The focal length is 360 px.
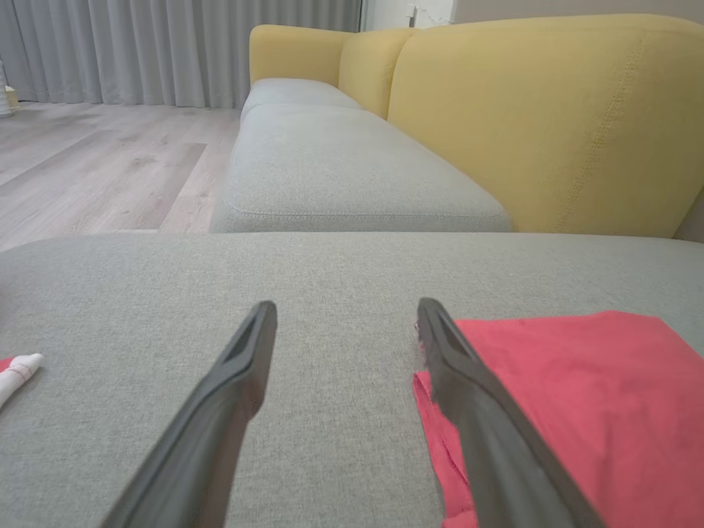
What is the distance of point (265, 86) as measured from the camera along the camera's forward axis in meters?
2.045

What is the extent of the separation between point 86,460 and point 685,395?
337 millimetres

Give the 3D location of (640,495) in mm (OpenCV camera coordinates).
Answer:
(136, 109, 159)

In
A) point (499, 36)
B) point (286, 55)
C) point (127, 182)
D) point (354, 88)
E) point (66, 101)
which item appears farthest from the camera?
point (66, 101)

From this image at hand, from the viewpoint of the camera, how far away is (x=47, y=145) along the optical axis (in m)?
1.932

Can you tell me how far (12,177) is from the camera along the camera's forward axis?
4.888ft

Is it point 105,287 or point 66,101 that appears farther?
point 66,101

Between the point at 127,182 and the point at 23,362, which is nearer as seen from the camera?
the point at 23,362

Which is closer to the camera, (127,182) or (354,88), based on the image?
(127,182)

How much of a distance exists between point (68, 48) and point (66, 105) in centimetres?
47.2

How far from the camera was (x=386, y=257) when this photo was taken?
393mm

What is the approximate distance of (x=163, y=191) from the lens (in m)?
1.490

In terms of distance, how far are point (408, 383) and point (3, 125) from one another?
3277mm

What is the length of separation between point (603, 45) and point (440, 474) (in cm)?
71.3

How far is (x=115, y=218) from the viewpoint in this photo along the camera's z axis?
49.01 inches

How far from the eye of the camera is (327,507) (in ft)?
0.560

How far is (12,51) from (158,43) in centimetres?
118.6

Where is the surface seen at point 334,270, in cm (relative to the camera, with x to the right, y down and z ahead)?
(-1.8, 0.7, 35.6)

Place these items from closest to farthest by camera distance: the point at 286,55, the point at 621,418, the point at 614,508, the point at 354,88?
the point at 614,508
the point at 621,418
the point at 354,88
the point at 286,55

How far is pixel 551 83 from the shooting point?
668mm

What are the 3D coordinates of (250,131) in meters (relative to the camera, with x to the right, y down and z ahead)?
(-0.289, -0.376, 1.025)

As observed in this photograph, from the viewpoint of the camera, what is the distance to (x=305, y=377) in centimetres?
23.5

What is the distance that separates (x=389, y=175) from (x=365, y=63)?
1.456m
